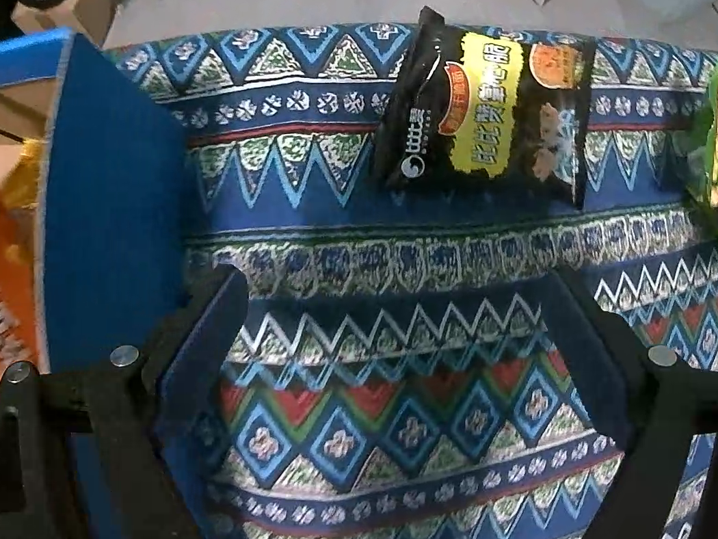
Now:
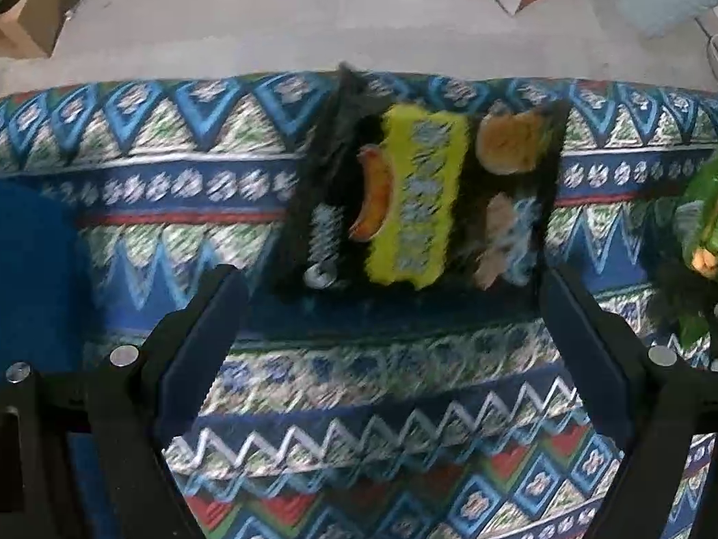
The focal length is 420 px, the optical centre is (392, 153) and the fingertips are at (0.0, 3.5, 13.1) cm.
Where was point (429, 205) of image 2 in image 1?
[497, 108]
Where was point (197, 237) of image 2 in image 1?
[306, 143]
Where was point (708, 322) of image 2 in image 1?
out of view
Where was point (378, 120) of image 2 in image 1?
[458, 42]
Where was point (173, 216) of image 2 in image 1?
[285, 127]
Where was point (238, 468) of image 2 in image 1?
[332, 353]
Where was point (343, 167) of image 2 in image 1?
[431, 79]
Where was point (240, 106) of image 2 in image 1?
[341, 42]
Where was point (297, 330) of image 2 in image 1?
[388, 221]
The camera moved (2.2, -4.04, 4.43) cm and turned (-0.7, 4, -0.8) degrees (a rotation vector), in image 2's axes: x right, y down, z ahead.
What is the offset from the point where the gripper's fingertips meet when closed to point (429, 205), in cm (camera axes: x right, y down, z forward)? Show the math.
Match in image 1: (497, 108)
Lens distortion: small
With the camera's turn undone = (497, 108) rotated by (0.7, -4, 0.8) degrees = (467, 105)
Shift in y = 105 − 205 = -100 px
Pixels from centre = 105 − 153 = -48 px
Depth = (focal length × move down − pixels from centre × move ahead) ÷ shift = (420 × (-4.04) − (-48) × 4.43) ÷ (-100) = (-1696.8 − (-212.64)) ÷ (-100) = -1484.16 ÷ (-100) = 14.8 cm
Right of the camera = (x − centre x) × depth ÷ focal length = (429 − 392) × 14.8 ÷ 420 = 1.3 cm
Down from the camera = (y − centre y) × depth ÷ focal length = (205 − 153) × 14.8 ÷ 420 = 1.8 cm
From the fingertips = (right, down, depth) − fingertips = (1.3, 1.8, 14.8) − (0.0, 3.5, 13.1) = (1.3, -1.7, 1.7) cm
Would the fingertips close on that exact spot? no
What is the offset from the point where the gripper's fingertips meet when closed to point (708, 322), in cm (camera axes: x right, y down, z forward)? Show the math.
Match in image 1: out of view, so can't triangulate
Depth by eye ≈ 13.5 cm
Right of the camera ≈ 14.0 cm
Down from the camera ≈ 7.5 cm
From the fingertips = (right, down, depth) − fingertips = (14.0, 7.5, 13.5) − (0.0, 3.5, 13.1) = (14.0, 4.0, 0.4) cm
Would the fingertips close on that exact spot? no
